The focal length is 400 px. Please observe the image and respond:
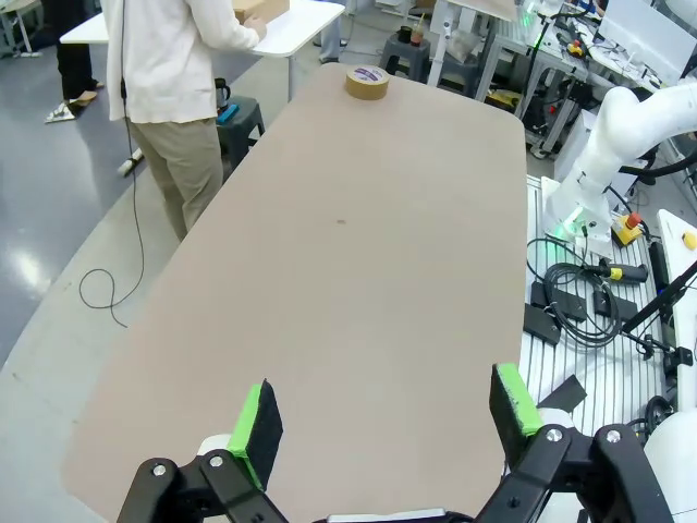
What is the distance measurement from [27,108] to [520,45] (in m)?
3.681

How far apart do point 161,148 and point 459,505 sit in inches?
46.23

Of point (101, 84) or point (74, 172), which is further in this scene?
point (101, 84)

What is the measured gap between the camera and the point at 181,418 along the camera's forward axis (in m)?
0.484

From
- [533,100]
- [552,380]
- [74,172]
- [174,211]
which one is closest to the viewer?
[552,380]

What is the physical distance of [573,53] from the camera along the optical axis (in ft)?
5.867

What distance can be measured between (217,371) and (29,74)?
4.230m

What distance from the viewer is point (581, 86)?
181.0cm

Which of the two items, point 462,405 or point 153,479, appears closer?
point 153,479

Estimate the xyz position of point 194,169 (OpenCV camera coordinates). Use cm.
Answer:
(-47.9, -30.2, 116.0)

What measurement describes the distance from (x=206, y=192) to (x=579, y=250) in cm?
117.2

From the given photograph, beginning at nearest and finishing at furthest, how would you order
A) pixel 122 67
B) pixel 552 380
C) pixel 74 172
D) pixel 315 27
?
pixel 552 380 < pixel 122 67 < pixel 315 27 < pixel 74 172

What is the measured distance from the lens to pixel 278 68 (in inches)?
104.34

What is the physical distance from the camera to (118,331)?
1438 millimetres

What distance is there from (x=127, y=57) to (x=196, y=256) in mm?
669

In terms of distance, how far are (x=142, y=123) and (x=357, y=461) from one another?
106.3cm

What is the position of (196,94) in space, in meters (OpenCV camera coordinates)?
(-0.416, -0.475, 0.974)

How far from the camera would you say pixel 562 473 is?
0.081m

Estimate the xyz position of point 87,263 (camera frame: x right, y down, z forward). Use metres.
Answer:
(-1.238, -0.009, 1.611)

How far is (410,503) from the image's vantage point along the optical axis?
451 millimetres

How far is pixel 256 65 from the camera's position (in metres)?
2.654

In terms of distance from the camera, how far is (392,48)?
232.3cm

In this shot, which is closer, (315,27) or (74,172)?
(315,27)
